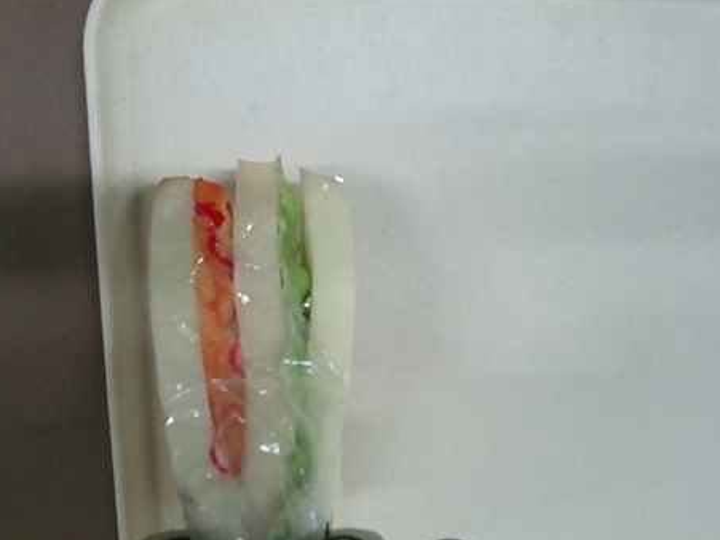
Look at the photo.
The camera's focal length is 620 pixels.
range to the sandwich at (253, 349): 133 mm
range to the spot at pixel (586, 459): 246 mm
range to the spot at pixel (549, 496): 246 mm
range to the spot at pixel (104, 107): 190 mm
range to the spot at pixel (593, 138): 222 mm
